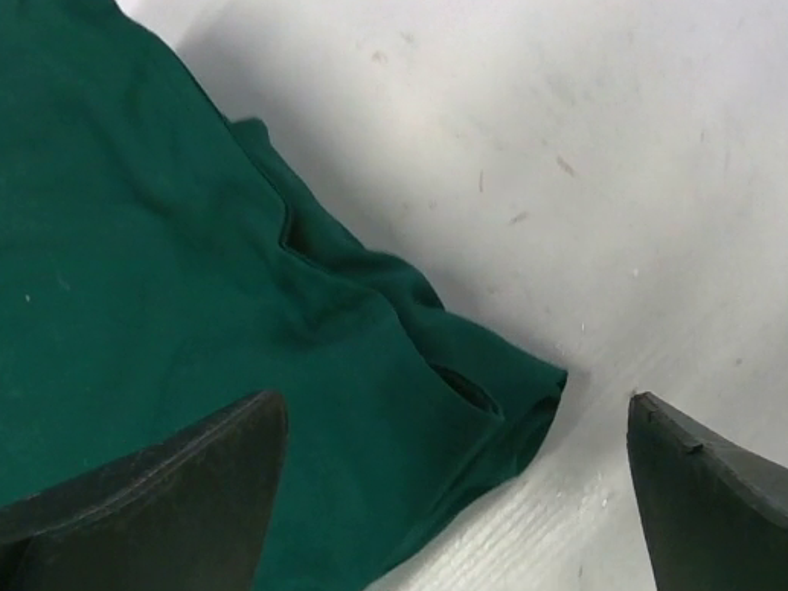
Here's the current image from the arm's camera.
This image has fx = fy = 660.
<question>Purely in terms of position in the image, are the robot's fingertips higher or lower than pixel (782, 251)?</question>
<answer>The robot's fingertips are lower in the image.</answer>
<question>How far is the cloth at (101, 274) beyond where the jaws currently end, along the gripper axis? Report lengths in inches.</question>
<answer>Counting only the direction the gripper points, the cloth at (101, 274) is ahead of the jaw tips by 4 inches.</answer>
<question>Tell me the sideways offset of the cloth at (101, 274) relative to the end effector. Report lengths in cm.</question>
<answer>The left-right offset of the cloth at (101, 274) with respect to the end effector is 15 centimeters to the left.</answer>
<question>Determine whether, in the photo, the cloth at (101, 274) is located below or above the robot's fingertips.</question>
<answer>The cloth at (101, 274) appears above the robot's fingertips in the photo.</answer>
